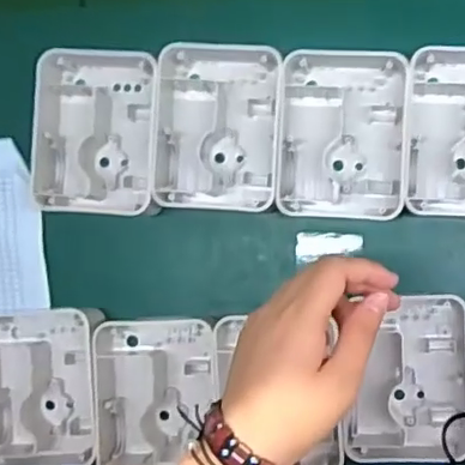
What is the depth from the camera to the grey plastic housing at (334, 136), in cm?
55.0
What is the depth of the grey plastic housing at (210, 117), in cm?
56.3
